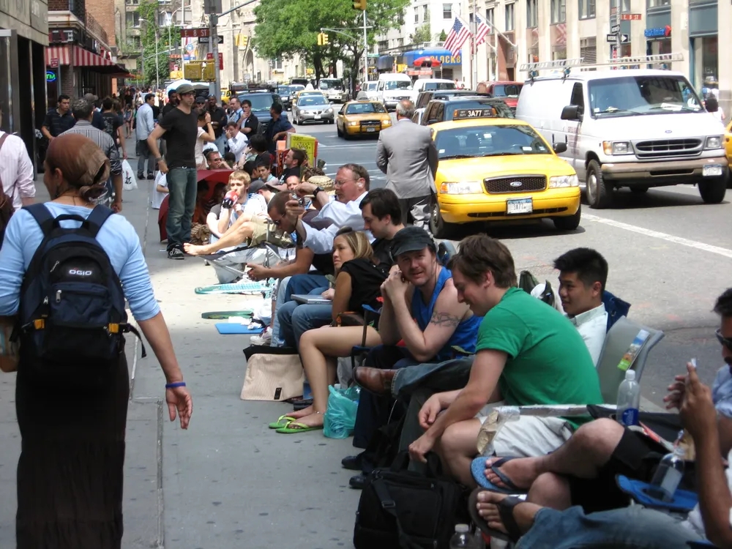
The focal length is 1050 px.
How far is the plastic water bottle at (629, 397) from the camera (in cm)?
422.7
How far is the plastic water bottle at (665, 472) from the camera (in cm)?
344.1
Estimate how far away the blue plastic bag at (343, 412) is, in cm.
616.8
